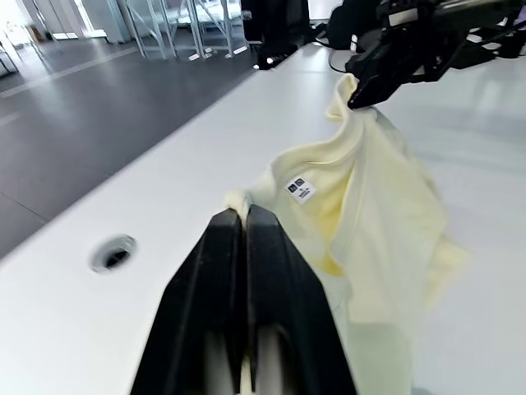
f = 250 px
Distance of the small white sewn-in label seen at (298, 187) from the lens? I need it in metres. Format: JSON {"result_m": 0.147}
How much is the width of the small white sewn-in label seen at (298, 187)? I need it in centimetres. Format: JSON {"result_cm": 1.6}
